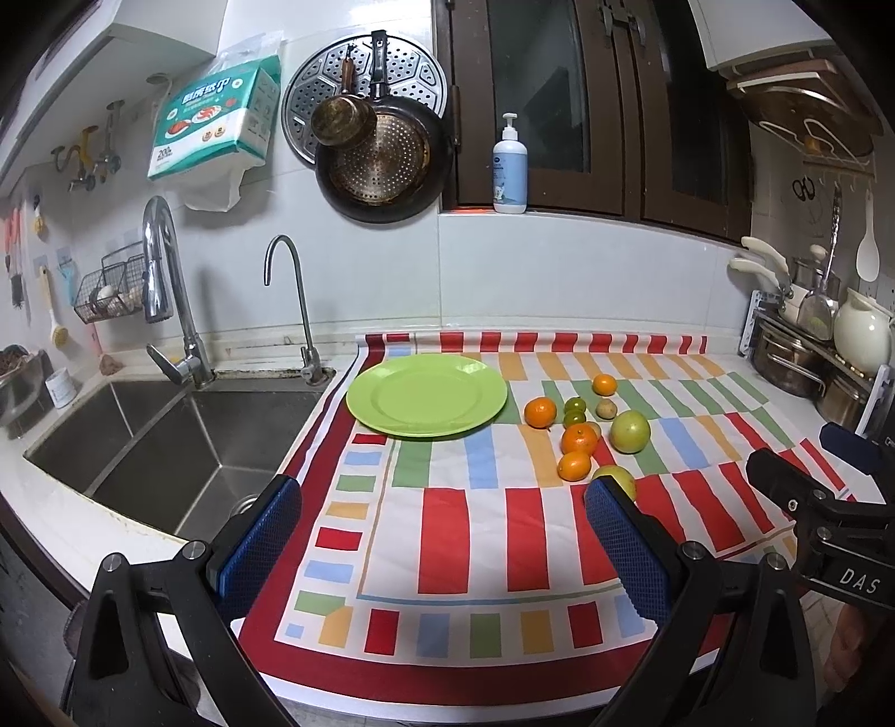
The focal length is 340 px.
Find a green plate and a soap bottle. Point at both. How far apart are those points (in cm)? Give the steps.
Green plate: pixel (424, 395), depth ≈ 48.8 cm
Soap bottle: pixel (510, 155), depth ≈ 48.2 cm
Gap in the image plane ≈ 42.4 cm
Depth gap = 48.8 − 48.2 = 0.6 cm
Total distance = √(gap in the image plane² + depth gap²) = √(42.4² + 0.6²) = 42.4 cm
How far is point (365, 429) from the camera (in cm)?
42.4
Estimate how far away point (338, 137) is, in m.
0.392
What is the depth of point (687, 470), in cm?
32.0
